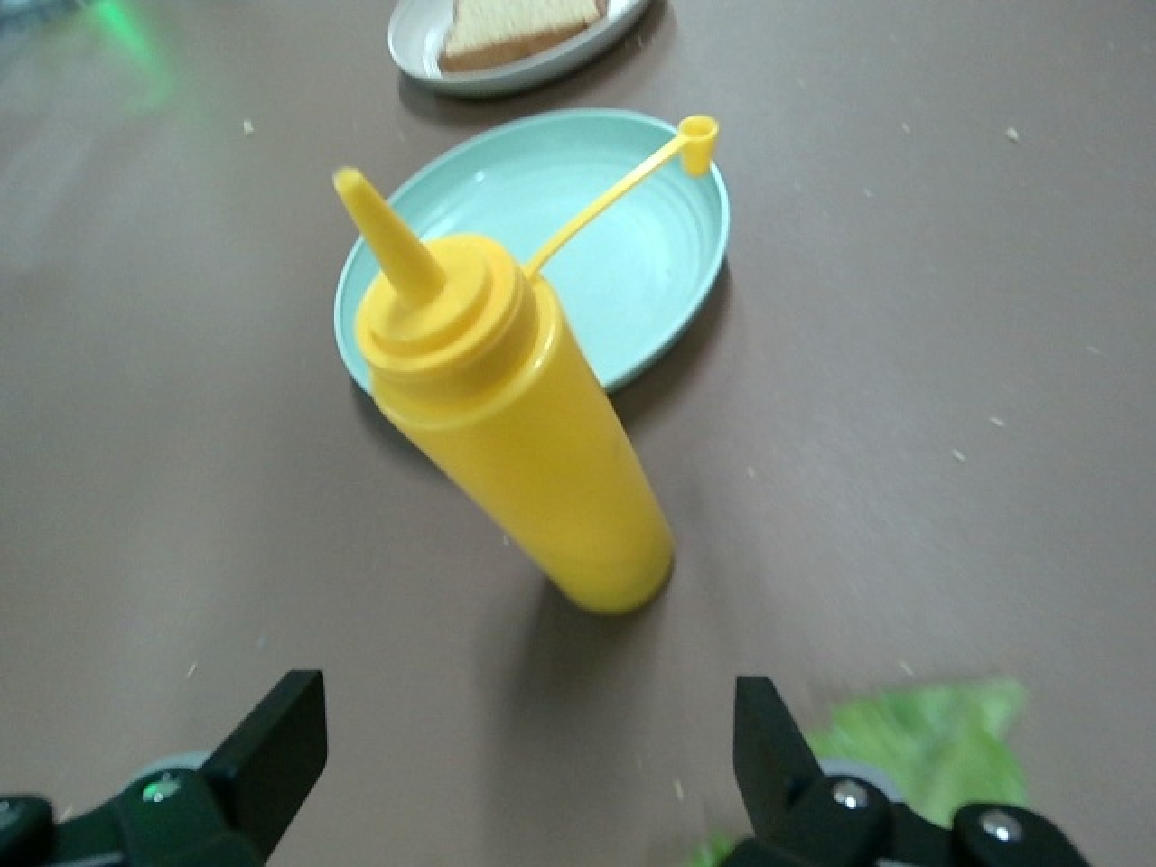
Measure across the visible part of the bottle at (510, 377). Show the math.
Physical span ~ 4.2 cm
Edge pixels: (401, 433), (577, 344)
Span in the image = sqrt((577 - 401)**2 + (433 - 344)**2) = 197 px
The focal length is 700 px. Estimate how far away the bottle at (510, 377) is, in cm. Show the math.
Distance from the camera = focal length * physical span / span in the image = 700 * 4.2 / 197 = 14.9 cm
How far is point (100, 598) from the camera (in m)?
0.332
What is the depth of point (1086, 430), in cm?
24.1
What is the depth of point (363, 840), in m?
0.240
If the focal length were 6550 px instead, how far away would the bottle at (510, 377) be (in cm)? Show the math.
Distance from the camera = focal length * physical span / span in the image = 6550 * 4.2 / 197 = 139.6 cm
